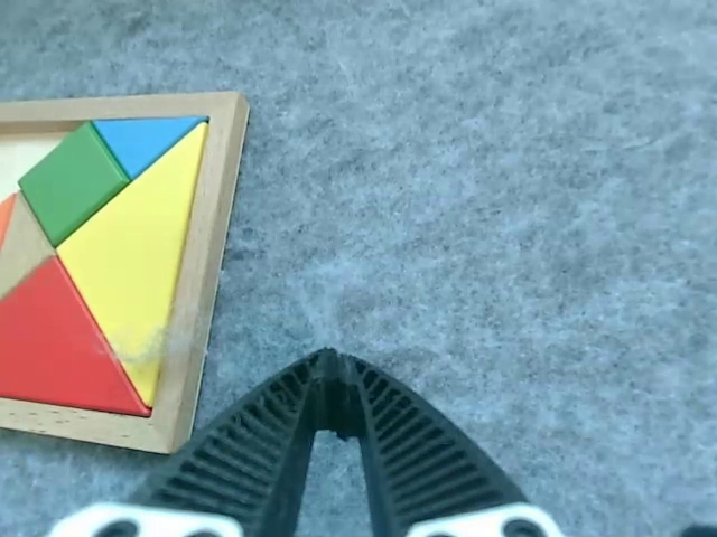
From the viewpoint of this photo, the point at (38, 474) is 0.165 meters away.
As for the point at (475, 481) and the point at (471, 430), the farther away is the point at (471, 430).
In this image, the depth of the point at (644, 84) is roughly 0.156 meters.
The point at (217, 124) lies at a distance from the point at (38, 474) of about 0.130 meters.
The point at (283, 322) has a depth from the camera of 0.160 meters.
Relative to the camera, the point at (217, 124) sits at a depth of 0.175 meters.
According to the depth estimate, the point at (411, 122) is 0.170 meters from the camera.
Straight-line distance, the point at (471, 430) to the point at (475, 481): 0.058 meters.
